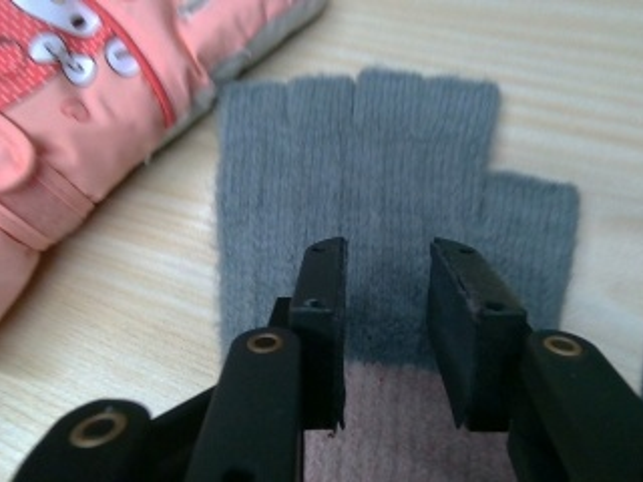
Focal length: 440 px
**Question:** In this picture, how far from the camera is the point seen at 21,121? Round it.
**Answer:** 5 inches

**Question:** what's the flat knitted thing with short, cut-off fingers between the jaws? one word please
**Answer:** glove

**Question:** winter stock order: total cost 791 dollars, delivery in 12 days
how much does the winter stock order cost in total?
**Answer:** the winter stock order costs 791 dollars in total.

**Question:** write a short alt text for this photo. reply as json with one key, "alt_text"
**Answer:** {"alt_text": "a black robot gripper over a knit fingerless glove on a pale wooden surface, with a padded pink item in the corner"}

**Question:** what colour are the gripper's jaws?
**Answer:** black

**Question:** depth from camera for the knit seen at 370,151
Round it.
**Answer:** 5 inches

